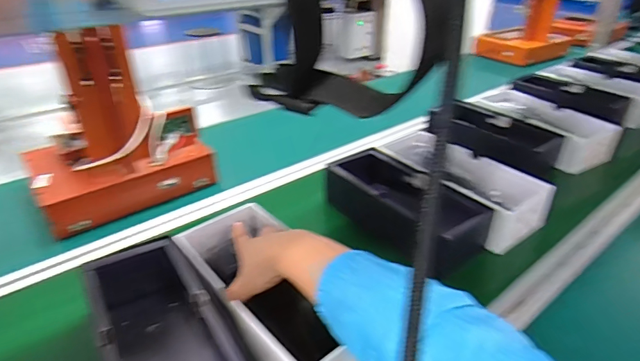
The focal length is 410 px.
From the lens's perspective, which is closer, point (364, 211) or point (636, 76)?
point (364, 211)

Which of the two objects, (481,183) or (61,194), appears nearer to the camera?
(61,194)

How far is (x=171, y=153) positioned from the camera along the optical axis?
0.716m

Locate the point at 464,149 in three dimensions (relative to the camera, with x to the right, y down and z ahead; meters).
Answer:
(0.254, -0.055, 0.727)

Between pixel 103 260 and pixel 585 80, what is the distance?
1.238 m

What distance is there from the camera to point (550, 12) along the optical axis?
4.432ft

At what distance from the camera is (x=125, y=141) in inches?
26.19

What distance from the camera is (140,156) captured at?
67.6 centimetres

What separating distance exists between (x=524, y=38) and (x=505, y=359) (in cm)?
153.4

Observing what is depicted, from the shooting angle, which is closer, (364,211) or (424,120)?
(364,211)

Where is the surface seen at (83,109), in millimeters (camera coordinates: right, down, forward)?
(-364, -109, 637)

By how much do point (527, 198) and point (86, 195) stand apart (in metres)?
0.680

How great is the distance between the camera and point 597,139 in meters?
0.868

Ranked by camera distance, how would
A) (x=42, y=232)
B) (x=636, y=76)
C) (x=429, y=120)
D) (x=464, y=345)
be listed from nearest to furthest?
(x=464, y=345)
(x=42, y=232)
(x=429, y=120)
(x=636, y=76)

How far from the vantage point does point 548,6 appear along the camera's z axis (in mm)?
1342

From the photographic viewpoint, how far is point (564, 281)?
0.557 metres

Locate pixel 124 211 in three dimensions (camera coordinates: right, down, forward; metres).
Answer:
(-0.321, 0.051, 0.680)

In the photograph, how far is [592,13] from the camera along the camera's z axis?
160.4cm

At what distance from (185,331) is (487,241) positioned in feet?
1.409

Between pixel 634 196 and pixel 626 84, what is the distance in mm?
481

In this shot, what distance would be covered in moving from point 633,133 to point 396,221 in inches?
28.99

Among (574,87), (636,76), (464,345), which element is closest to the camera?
(464,345)

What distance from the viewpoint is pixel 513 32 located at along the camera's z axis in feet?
5.337
